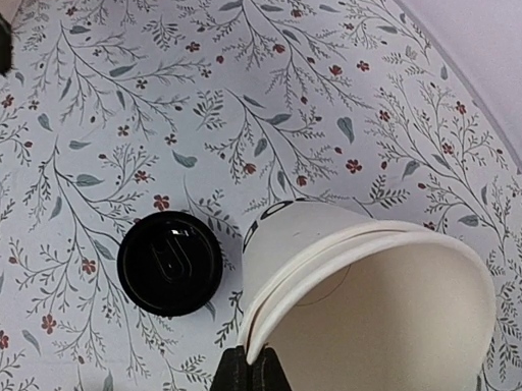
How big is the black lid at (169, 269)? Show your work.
True size ≈ 8.8 cm
Endpoints: (169, 212), (169, 316)
Size in the image = 316 - 212 = 104 px
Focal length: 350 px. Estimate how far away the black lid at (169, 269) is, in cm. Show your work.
Depth = focal length · true size / size in the image = 350 · 8.8 / 104 = 29.6 cm
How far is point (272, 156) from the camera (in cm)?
35.4
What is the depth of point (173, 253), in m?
0.296
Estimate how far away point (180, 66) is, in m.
0.388
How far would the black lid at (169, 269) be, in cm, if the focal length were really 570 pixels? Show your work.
Depth = focal length · true size / size in the image = 570 · 8.8 / 104 = 48.2 cm
